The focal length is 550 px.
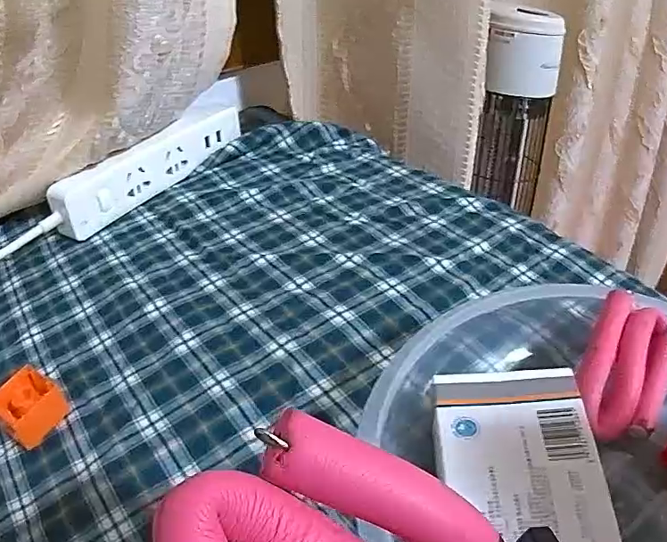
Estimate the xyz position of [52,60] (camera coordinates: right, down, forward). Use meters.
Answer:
(-0.245, -0.199, 0.419)

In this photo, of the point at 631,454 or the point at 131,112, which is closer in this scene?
the point at 631,454

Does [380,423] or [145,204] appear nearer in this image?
[380,423]

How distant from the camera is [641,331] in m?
0.23

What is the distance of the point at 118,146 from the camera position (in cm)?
40.0

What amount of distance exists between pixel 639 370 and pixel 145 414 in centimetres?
23.5

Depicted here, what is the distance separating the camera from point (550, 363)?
0.27 metres

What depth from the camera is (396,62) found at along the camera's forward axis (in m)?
0.55

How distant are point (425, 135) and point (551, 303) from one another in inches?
14.35

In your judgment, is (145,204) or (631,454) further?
(145,204)

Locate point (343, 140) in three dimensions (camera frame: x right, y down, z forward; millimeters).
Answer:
(9, -122, 504)

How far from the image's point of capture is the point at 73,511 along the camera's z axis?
0.20 m

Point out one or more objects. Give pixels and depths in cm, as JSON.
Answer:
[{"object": "white medicine box", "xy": [530, 460], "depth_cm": 18.6}, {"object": "checked tablecloth", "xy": [218, 282], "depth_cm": 33.5}, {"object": "orange brick", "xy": [28, 406], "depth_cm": 23.5}, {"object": "white power strip", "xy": [142, 175], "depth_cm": 42.3}]

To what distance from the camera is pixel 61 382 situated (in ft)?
0.89

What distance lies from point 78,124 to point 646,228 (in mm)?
1374

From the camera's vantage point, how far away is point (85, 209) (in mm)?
387

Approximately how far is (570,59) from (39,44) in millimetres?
714

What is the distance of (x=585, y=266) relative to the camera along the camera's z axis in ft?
1.10
